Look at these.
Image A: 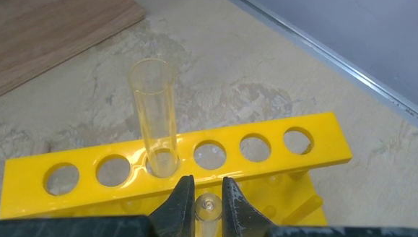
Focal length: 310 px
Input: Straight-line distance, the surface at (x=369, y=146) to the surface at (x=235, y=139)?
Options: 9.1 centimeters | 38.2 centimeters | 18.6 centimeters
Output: 18.6 centimeters
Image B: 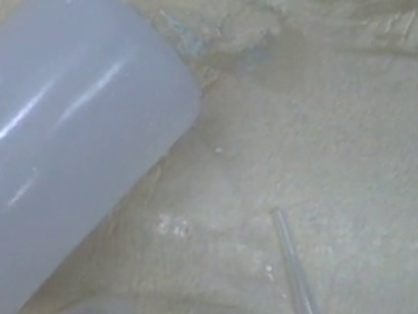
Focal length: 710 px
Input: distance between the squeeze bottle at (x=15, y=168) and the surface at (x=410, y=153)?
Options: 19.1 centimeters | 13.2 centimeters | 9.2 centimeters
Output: 13.2 centimeters
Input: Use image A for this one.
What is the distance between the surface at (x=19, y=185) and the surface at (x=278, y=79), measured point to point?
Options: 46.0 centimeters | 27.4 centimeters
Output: 27.4 centimeters
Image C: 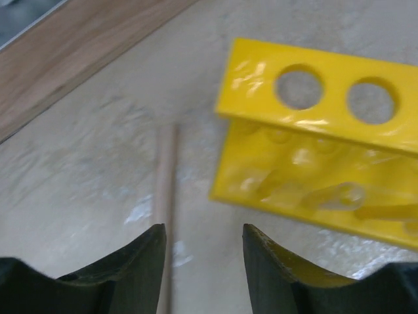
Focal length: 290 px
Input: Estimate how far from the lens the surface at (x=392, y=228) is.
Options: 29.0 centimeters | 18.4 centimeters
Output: 18.4 centimeters
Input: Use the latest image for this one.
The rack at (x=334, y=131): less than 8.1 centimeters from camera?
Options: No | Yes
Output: No
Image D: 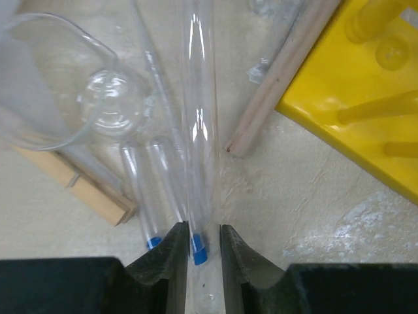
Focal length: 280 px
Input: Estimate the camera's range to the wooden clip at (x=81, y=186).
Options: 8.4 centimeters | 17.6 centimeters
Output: 17.6 centimeters
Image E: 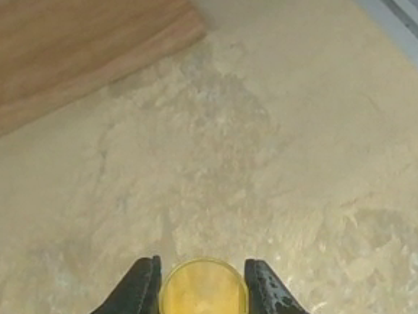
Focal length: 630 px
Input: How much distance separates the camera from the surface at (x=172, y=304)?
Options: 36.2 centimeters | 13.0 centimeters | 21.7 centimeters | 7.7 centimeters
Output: 13.0 centimeters
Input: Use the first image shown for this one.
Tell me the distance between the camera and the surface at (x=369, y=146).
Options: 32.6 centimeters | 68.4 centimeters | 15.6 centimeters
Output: 32.6 centimeters
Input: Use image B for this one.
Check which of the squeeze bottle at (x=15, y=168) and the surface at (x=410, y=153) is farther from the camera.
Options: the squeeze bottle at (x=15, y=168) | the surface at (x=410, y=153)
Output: the surface at (x=410, y=153)
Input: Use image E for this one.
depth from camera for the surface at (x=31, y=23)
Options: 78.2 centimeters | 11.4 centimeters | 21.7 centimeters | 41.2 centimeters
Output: 41.2 centimeters
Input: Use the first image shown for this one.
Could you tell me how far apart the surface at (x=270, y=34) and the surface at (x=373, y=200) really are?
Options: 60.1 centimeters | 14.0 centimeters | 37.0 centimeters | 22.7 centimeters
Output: 22.7 centimeters
